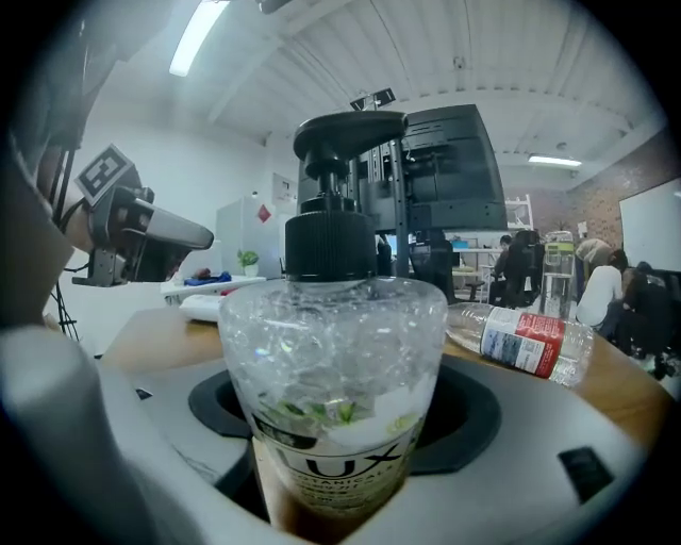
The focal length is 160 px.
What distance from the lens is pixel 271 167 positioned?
6.781 feet

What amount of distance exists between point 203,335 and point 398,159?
2.849ft

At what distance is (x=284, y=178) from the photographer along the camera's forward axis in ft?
7.363

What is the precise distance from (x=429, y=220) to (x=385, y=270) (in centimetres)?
134.1

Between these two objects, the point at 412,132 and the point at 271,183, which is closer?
the point at 412,132

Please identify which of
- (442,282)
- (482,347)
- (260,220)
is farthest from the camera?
(260,220)

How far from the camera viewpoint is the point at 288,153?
227.2cm

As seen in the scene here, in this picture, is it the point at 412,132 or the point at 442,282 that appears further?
the point at 442,282

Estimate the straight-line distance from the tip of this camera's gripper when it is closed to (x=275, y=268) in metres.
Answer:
1.923

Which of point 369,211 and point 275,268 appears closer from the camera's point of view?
point 369,211

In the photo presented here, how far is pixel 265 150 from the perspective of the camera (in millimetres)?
2059

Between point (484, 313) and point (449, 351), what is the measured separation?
69 mm

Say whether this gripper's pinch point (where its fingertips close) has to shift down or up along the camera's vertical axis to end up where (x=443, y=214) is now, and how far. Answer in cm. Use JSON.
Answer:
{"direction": "up", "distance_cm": 30.4}

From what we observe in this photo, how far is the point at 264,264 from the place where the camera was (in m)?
1.699

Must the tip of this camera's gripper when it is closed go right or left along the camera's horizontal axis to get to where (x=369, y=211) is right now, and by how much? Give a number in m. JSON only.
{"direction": "right", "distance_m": 0.158}

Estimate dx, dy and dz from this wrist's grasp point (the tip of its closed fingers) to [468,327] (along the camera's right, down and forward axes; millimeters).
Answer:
(177, 20, 67)

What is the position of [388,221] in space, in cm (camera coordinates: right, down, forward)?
(23.2, -24.2, 72.9)

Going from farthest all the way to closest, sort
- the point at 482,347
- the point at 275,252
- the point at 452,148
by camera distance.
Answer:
1. the point at 275,252
2. the point at 452,148
3. the point at 482,347

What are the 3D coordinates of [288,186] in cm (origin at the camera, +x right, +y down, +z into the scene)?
(-81.5, -136.0, 230.6)

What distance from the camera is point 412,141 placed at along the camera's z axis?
0.580m

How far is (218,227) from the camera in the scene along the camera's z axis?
1.559 metres

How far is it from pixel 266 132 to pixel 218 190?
1.311 meters

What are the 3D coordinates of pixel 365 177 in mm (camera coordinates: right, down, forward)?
(134, -506, 773)

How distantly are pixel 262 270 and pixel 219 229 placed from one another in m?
0.710

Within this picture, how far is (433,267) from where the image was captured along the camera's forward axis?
132.1 cm

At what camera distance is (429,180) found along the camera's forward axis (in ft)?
2.090

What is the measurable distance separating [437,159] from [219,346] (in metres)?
1.015
